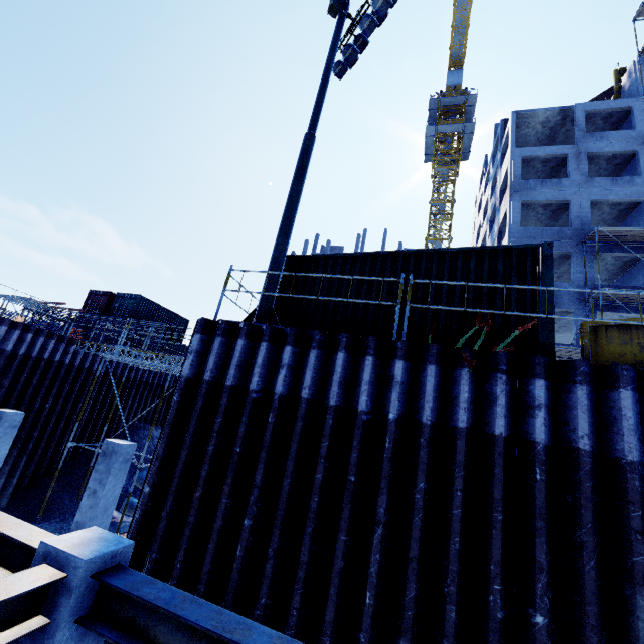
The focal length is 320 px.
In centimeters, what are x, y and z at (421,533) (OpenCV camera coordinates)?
(137, 292, 445)

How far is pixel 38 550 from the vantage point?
316 cm

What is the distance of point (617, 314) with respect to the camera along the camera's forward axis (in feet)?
61.9

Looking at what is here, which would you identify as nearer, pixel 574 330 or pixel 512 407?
pixel 512 407

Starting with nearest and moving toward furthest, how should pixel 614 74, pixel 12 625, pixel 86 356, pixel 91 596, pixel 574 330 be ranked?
1. pixel 12 625
2. pixel 91 596
3. pixel 86 356
4. pixel 574 330
5. pixel 614 74

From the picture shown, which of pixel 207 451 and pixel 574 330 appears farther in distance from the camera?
pixel 574 330

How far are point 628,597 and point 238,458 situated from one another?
5337mm

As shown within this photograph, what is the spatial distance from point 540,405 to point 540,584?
85.4 inches

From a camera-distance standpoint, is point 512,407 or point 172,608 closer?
point 172,608

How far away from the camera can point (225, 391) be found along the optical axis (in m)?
5.92

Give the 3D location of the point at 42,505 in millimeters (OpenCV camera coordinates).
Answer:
(-11599, 7628, 13375)

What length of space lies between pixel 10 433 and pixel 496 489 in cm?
1439

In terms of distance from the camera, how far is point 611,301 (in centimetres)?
1878

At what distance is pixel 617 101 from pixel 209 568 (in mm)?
35437

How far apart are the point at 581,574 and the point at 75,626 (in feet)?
18.1

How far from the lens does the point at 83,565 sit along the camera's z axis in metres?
3.00

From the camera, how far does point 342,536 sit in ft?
15.3

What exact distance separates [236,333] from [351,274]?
317 cm

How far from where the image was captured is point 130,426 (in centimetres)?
1969

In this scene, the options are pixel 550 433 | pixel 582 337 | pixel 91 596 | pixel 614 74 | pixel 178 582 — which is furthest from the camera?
pixel 614 74

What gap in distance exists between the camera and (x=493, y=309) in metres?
6.32

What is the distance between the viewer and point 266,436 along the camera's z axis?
17.9ft

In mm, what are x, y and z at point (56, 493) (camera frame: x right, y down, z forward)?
(-12467, 8067, 15141)
